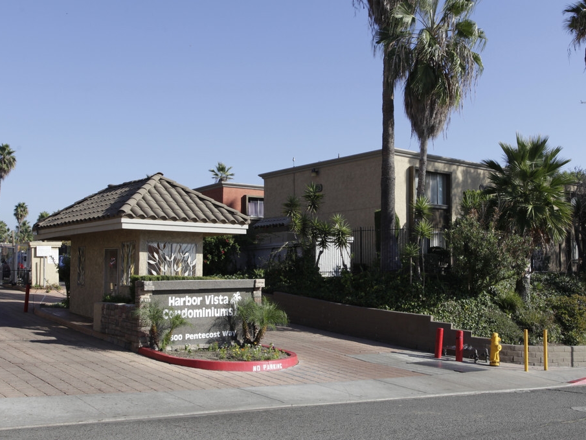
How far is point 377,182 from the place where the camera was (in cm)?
2375

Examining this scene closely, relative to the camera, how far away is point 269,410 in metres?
8.65

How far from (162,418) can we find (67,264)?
20598mm

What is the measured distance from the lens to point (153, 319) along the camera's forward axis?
12.2 m

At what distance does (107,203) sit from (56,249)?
46.0 feet

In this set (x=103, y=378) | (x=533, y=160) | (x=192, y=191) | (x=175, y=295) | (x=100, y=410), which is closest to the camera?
(x=100, y=410)

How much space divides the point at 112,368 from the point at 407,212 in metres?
15.3

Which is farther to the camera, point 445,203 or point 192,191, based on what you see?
point 445,203

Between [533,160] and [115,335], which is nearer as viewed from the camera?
[115,335]

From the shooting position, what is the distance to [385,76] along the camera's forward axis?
19.2 meters

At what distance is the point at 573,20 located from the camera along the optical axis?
2481 cm

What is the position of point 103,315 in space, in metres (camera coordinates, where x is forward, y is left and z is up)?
(13.86, 4.42, -2.24)

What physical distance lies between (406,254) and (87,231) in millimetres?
9001

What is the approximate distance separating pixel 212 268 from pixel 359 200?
669 cm

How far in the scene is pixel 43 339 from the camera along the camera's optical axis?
13.4 meters

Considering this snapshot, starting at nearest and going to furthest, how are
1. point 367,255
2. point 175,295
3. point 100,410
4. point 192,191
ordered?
1. point 100,410
2. point 175,295
3. point 192,191
4. point 367,255

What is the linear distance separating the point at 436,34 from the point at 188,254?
1101 cm

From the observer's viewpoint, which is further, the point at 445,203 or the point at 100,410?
the point at 445,203

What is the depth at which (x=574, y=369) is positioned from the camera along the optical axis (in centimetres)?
1550

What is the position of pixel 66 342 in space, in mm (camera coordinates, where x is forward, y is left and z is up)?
(13272, 5065, -2737)

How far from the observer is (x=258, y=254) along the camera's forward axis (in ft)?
78.3

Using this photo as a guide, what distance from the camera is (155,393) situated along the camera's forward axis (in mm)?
9389

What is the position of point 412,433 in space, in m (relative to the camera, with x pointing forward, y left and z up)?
(7.33, -1.51, -2.68)
